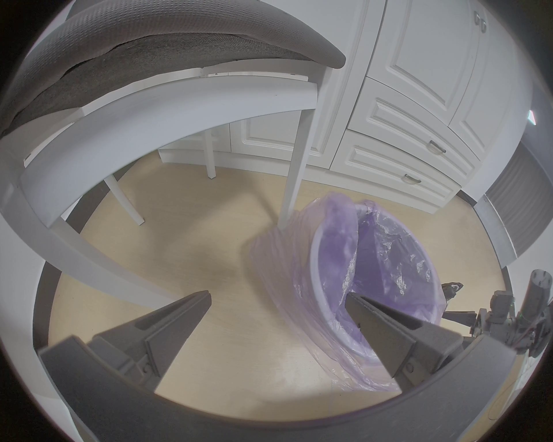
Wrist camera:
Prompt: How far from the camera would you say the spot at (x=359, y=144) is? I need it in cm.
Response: 46.2 cm.

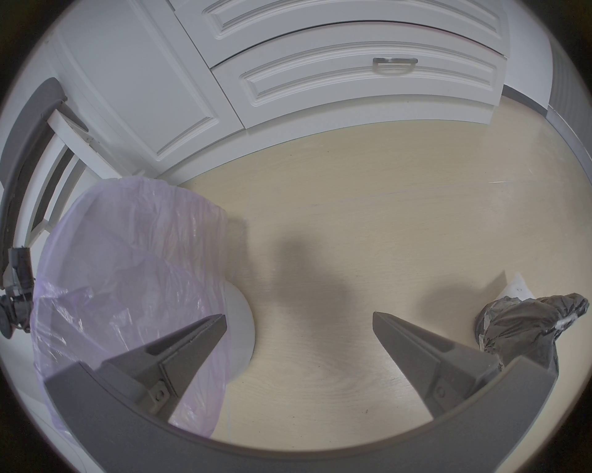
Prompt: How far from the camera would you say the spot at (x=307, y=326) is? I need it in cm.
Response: 20.2 cm.

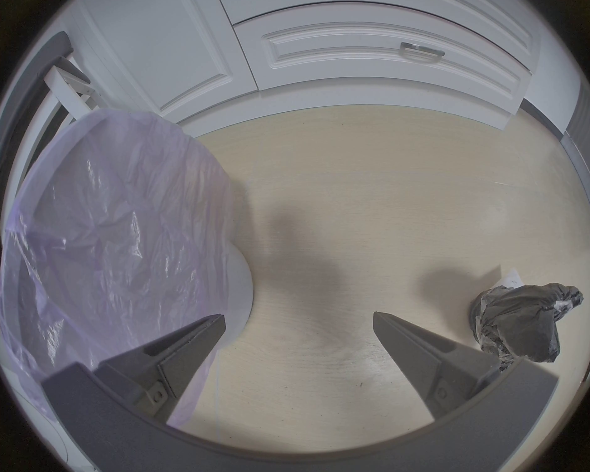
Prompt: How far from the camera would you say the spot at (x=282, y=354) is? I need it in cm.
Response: 18.6 cm.

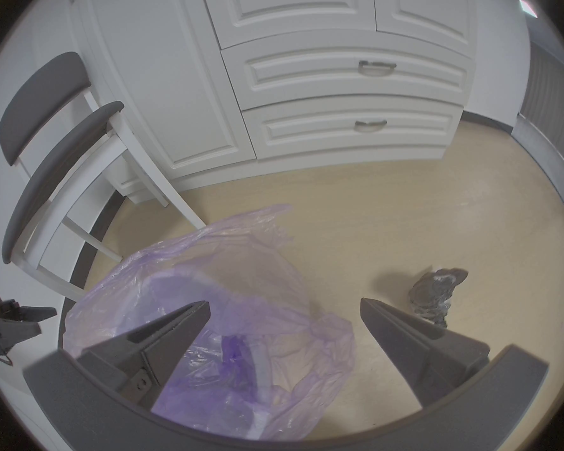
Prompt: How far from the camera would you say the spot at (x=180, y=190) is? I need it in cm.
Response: 69.3 cm.

